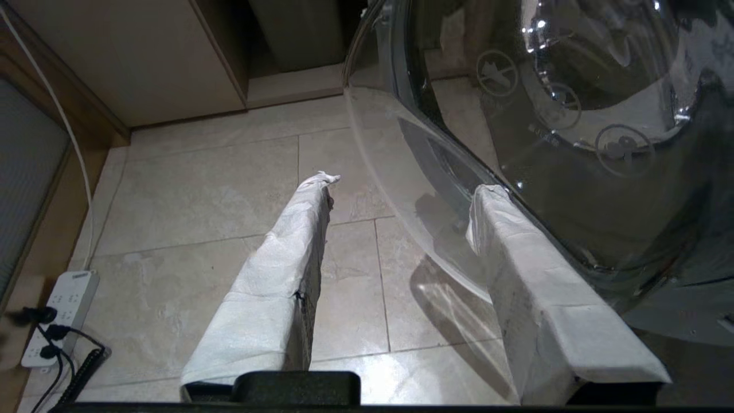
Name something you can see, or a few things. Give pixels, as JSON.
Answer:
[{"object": "open glass door", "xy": [545, 115]}]

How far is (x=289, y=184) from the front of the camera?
1.145 metres
